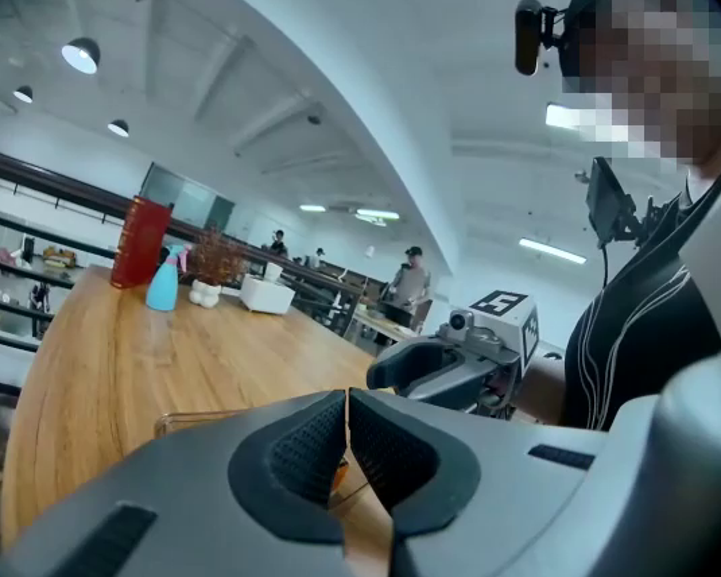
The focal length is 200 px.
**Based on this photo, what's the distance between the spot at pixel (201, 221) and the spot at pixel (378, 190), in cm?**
The distance is about 478.1cm.

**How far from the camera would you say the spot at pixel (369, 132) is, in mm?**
The spot at pixel (369, 132) sits about 1394mm away.

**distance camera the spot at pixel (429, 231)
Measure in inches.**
It's 114.5in away.

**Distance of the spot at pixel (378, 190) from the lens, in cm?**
That's 459.1cm.

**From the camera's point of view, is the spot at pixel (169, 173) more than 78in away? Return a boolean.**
true

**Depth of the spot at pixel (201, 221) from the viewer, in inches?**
About 176.8in from the camera.

